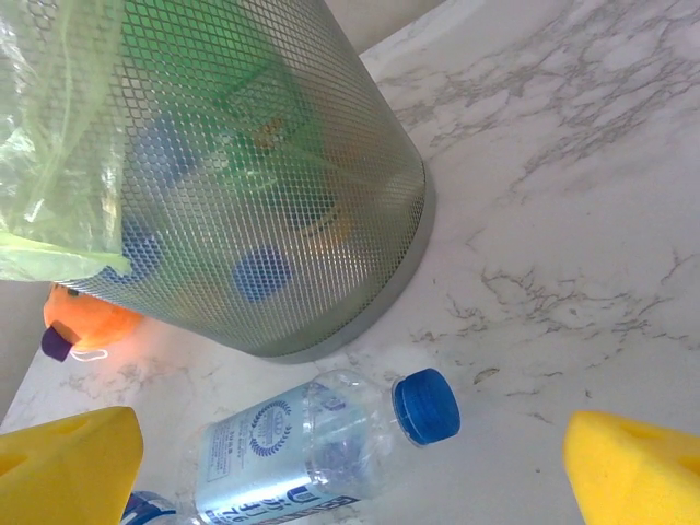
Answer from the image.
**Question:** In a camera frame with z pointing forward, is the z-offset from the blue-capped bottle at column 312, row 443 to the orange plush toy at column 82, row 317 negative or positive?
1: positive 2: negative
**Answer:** 1: positive

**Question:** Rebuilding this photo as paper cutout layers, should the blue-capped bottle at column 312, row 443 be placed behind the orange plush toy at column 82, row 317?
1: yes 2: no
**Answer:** 2: no

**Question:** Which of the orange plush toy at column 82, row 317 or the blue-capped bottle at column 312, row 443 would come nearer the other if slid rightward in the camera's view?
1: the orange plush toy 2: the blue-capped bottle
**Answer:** 1: the orange plush toy

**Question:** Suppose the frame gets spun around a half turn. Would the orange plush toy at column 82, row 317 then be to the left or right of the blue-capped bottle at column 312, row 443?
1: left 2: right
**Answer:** 2: right

